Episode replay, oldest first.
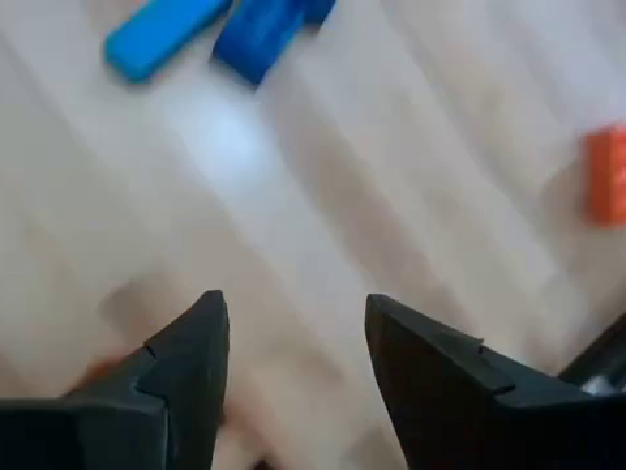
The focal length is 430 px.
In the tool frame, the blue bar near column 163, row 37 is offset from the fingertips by 6.2 cm to the left, 7.6 cm up and 14.8 cm forward.
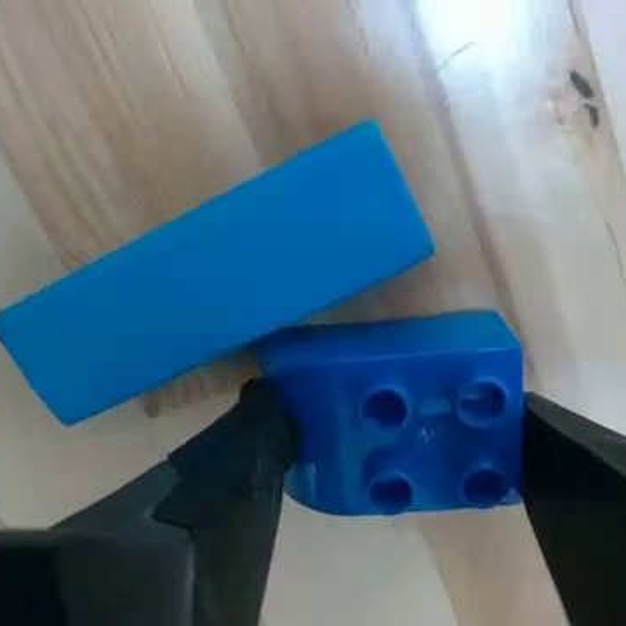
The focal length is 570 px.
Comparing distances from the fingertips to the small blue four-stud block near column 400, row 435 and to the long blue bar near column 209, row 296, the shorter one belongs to the small blue four-stud block.
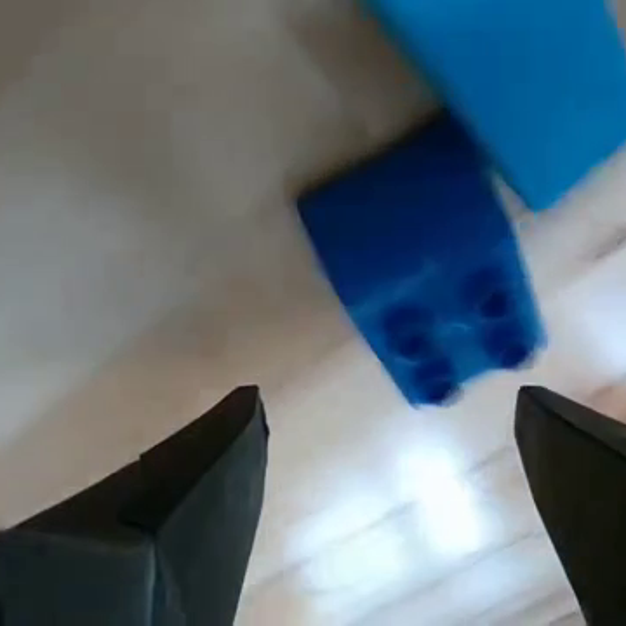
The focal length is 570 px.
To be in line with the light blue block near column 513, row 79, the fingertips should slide 1.3 cm to the right.
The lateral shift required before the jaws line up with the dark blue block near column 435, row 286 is 0.5 cm to the right.
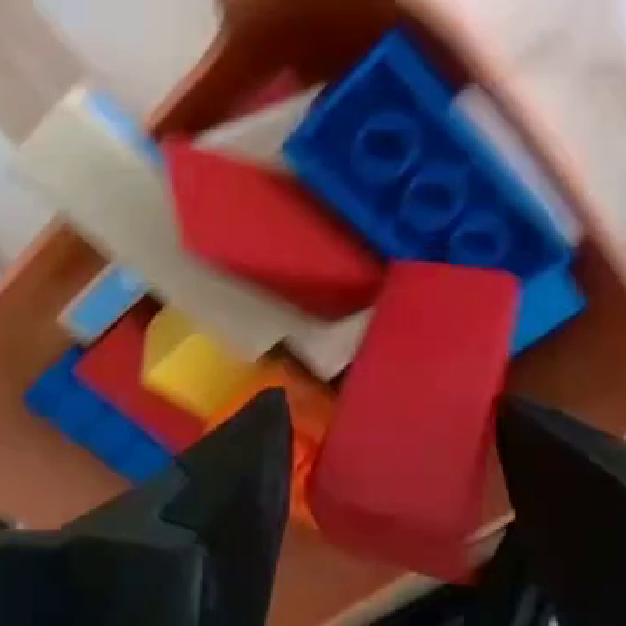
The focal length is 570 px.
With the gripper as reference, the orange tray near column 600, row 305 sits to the right.
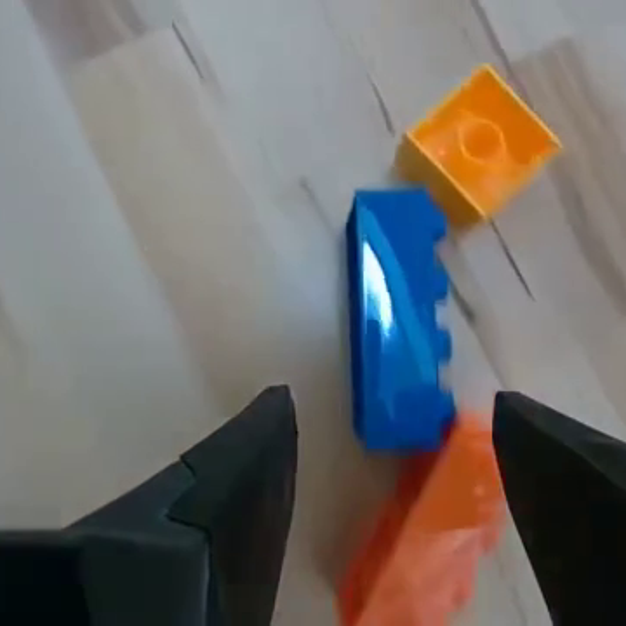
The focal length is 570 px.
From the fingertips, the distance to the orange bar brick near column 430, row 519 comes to 4.5 cm.
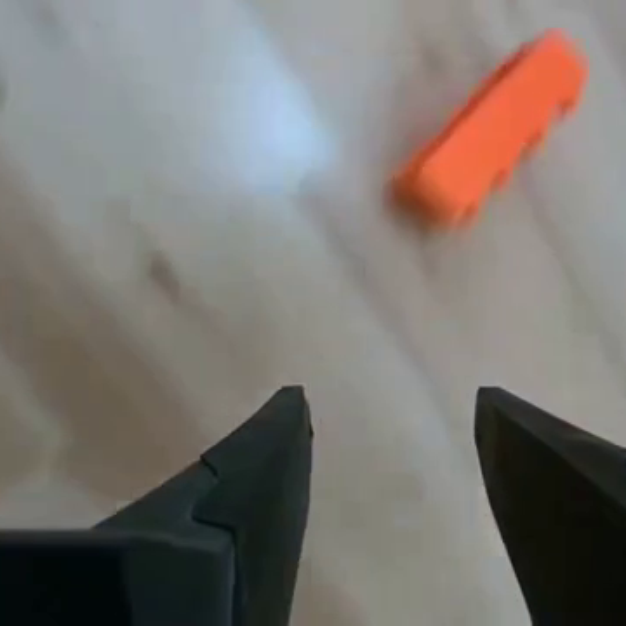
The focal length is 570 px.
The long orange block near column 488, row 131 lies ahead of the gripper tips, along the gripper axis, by 8.6 cm.
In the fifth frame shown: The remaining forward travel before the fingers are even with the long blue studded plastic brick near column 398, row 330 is 3.7 cm.
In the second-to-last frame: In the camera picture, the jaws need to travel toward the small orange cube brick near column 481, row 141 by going up.
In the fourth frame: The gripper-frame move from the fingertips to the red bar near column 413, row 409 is 0.2 cm to the right, 0.2 cm up and 0.2 cm back.
